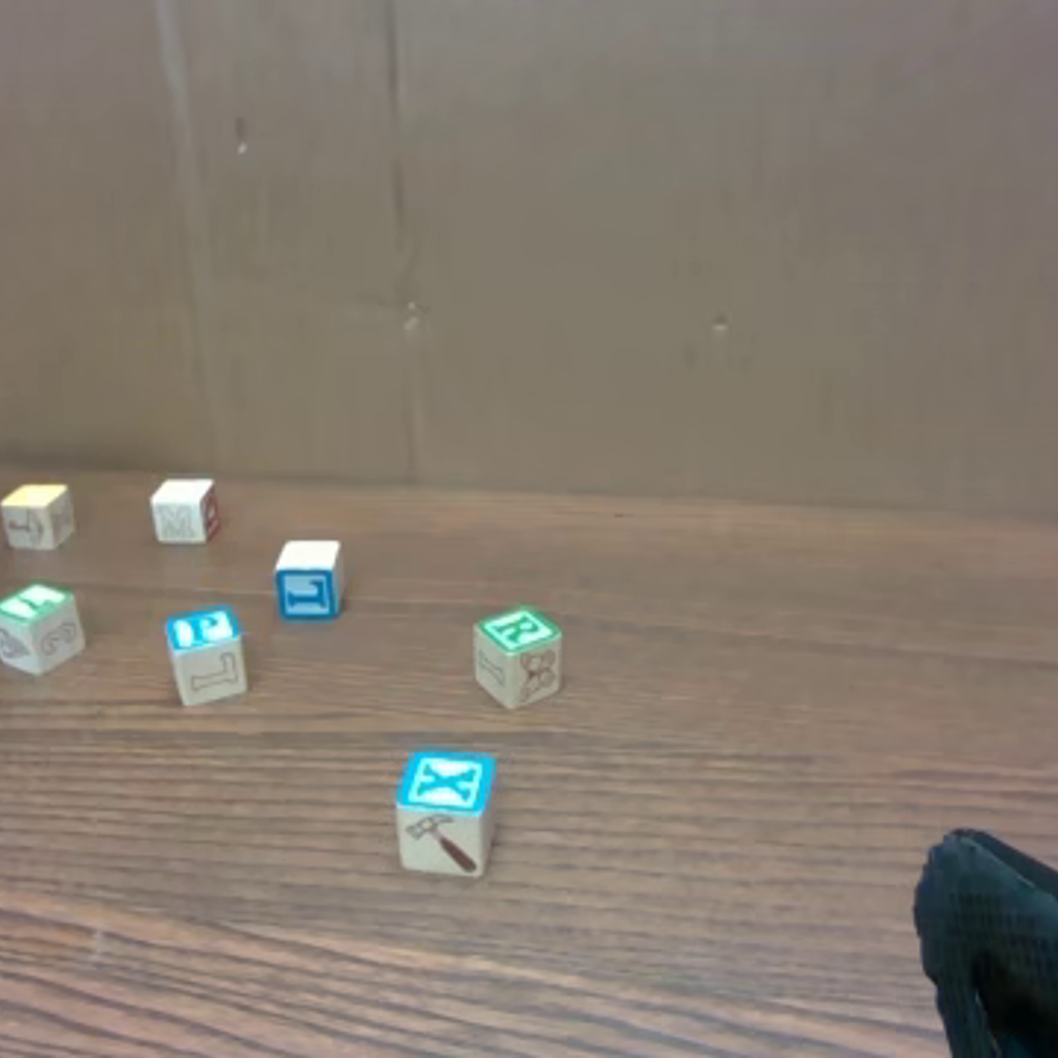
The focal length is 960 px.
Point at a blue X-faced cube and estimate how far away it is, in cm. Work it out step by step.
Location: (312, 556)
Edge pixels: (310, 542), (310, 618)
Apparent size = 618 - 542 = 76 px
Actual size: about 3.9 cm
Depth = focal length * actual size / apparent size = 960 * 3.9 / 76 = 49.3 cm
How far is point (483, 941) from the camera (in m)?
0.309
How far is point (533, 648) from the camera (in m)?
0.415
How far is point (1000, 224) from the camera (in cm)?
51.6
